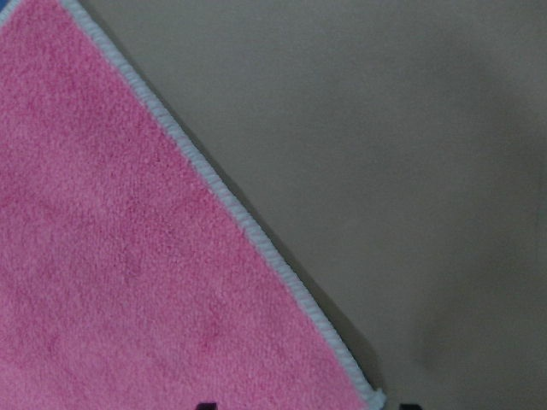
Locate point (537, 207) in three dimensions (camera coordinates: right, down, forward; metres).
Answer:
(0.096, 0.001, 0.143)

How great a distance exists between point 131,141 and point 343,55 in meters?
0.099

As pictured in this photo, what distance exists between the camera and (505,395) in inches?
5.93

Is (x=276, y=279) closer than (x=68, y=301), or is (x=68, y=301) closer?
(x=276, y=279)

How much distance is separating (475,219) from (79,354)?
188 mm

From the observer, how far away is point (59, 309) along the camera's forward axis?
19.2 cm

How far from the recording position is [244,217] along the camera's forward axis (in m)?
0.168

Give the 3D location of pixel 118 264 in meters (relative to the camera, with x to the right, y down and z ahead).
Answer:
(-0.072, 0.028, 0.183)

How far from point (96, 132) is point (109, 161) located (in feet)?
0.049

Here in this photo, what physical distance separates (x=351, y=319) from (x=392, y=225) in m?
0.042

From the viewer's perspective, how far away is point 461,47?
144 millimetres

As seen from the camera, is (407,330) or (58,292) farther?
(58,292)

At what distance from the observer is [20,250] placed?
0.637ft

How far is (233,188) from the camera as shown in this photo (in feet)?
0.556

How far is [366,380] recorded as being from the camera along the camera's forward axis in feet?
0.533

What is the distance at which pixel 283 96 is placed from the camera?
0.161 m

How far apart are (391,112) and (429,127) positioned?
0.051 ft

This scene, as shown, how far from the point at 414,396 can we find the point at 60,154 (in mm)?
189

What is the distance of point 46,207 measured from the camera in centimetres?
18.9

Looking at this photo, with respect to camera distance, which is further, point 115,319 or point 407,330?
point 115,319

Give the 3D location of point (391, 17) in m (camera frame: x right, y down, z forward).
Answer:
(0.045, -0.071, 0.149)
